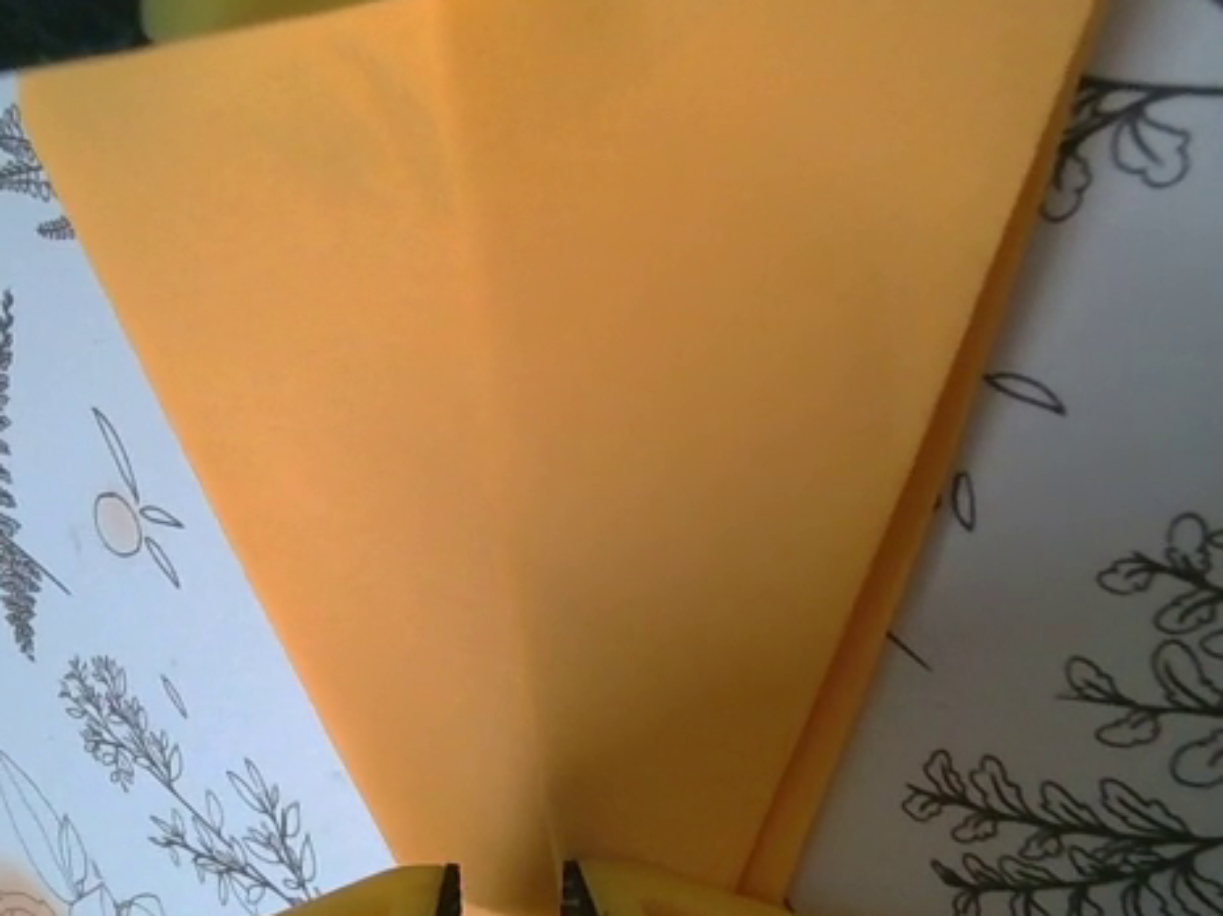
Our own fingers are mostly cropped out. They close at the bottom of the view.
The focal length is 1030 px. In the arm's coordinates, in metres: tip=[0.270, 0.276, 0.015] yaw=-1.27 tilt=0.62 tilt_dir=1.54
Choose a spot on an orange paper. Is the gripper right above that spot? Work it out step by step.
Orange paper: at (553, 293)
Spot straight below the gripper: (534, 894)
Error right in the picture ≈ 0.003 m
Error up in the picture ≈ 0.054 m
Picture right, in the arm's axes = (cos(yaw), sin(yaw)) = (cos(-1.27), sin(-1.27)) = (0.296, -0.955)
Picture up, in the arm's axes = (-sin(yaw), cos(yaw)) = (0.955, 0.296)
Move = error right · picture right + error up · picture up = 0.003 · (0.296, -0.955) + 0.054 · (0.955, 0.296) = (0.052, 0.013) m
Target = tip + move = (0.270, 0.276) + (0.052, 0.013) = (0.322, 0.289) m
Distance to move = √(0.052² + 0.013²) = 0.054 m
Lined up (within 0.02 m)? 0.054 ≥ 0.02, so no
